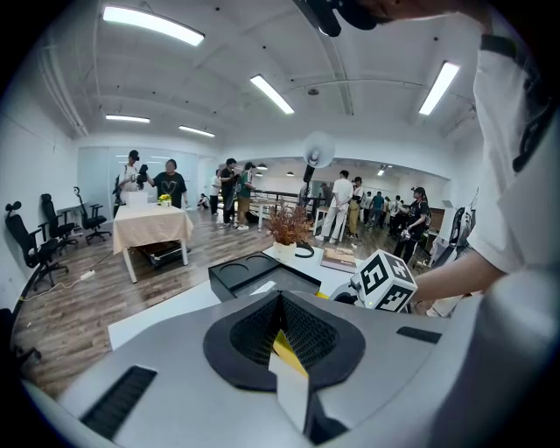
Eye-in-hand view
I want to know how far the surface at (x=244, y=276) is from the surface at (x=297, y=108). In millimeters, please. About 4297 millimeters.
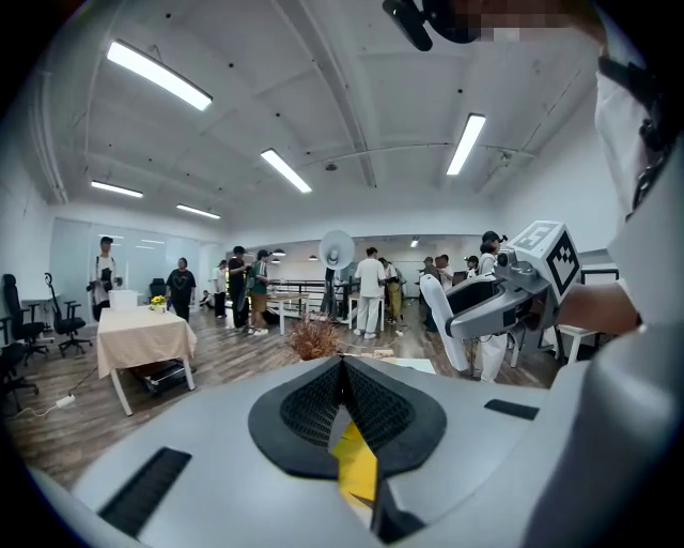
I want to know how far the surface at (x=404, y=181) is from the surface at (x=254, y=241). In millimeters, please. About 4412 millimeters.
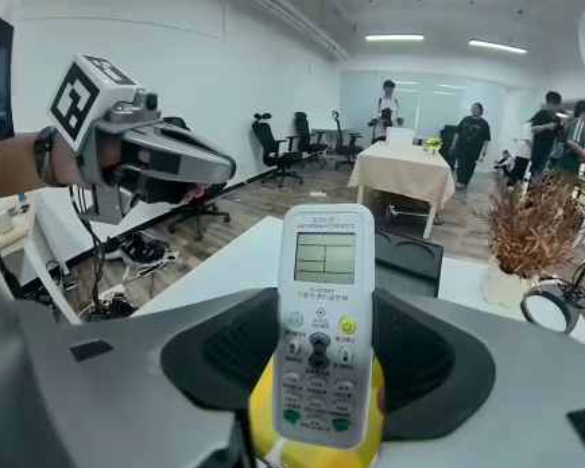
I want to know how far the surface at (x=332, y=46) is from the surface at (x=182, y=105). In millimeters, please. About 3849 millimeters.
